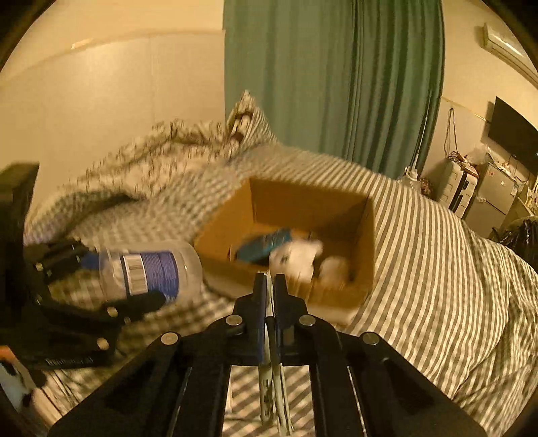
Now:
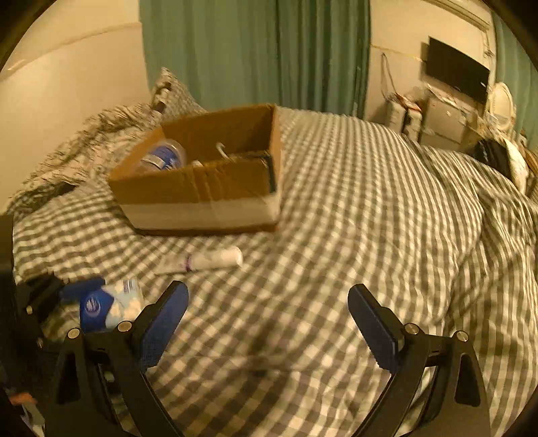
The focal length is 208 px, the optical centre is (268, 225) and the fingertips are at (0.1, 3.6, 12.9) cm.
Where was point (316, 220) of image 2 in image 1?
[380, 325]
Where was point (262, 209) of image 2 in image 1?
[344, 315]
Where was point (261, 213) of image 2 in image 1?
[341, 317]
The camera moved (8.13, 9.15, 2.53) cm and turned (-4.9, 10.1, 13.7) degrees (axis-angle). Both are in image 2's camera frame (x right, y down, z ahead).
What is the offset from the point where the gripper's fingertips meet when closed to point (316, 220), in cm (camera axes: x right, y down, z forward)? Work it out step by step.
Same point in image 1: (380, 325)
Lens distortion: too large to triangulate
Depth by eye: about 25.5 cm
Right of the camera = (x - centre x) * depth / focal length = (316 - 268) * 25.5 / 208 = 5.9 cm
Down from the camera = (y - centre y) * depth / focal length = (220 - 225) * 25.5 / 208 = -0.6 cm
From the fingertips = (right, down, depth) - fingertips = (5.9, -0.6, 25.5) - (0.1, 3.6, 12.9) = (5.8, -4.2, 12.6) cm
Would the fingertips close on that exact spot? no
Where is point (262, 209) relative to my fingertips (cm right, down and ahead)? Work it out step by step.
Same point in image 1: (344, 315)
Lens distortion: too large to triangulate
Depth by eye: about 23.2 cm
Right of the camera = (x - centre x) * depth / focal length = (262 - 268) * 23.2 / 208 = -0.7 cm
Down from the camera = (y - centre y) * depth / focal length = (209 - 225) * 23.2 / 208 = -1.8 cm
From the fingertips = (right, down, depth) - fingertips = (-0.7, -1.8, 23.2) - (0.1, 3.6, 12.9) = (-0.8, -5.4, 10.3) cm
Would the fingertips close on that exact spot? no
